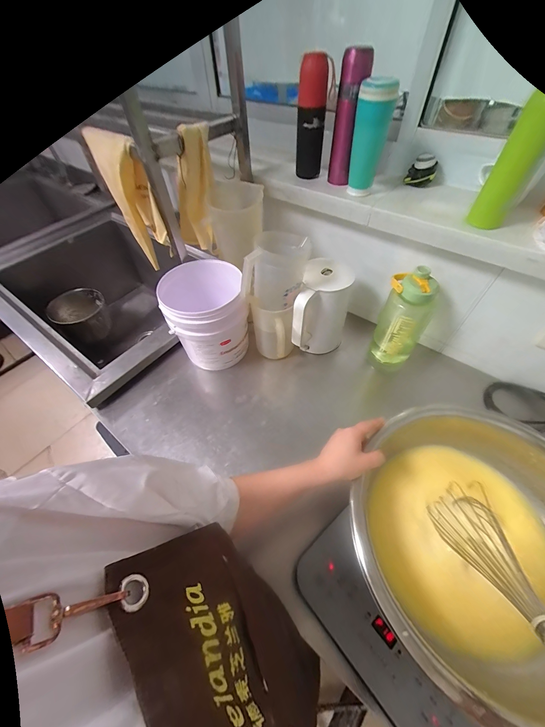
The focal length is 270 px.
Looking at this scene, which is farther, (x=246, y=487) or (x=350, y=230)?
(x=350, y=230)

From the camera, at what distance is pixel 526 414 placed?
0.691 metres

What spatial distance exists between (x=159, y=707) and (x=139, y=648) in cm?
3.1

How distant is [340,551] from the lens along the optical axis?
1.557 feet

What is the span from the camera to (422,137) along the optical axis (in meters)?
0.677

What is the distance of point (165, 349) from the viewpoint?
2.652ft

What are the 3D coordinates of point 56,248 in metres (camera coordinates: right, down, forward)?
(-0.791, -0.422, 0.983)

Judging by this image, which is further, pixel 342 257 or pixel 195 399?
pixel 342 257

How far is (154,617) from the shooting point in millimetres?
191

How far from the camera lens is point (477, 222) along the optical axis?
21.96 inches

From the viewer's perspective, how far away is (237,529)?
390 mm

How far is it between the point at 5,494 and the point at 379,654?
1.760ft

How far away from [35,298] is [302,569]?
1.299 meters

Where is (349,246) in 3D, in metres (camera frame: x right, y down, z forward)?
(0.223, -0.336, 0.773)

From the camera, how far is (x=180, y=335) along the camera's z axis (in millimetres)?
680

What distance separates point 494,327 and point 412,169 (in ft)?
1.444

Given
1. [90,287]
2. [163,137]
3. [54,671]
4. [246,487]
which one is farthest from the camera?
[90,287]

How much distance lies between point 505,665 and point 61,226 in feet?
5.720

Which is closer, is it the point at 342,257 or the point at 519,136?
the point at 519,136

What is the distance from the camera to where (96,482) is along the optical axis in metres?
0.225

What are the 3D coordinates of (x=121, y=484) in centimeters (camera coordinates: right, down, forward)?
(-13.3, 10.6, 23.5)

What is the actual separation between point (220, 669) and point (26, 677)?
121 millimetres

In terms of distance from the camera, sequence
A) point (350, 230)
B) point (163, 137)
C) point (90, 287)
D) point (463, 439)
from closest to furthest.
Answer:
point (463, 439)
point (163, 137)
point (350, 230)
point (90, 287)
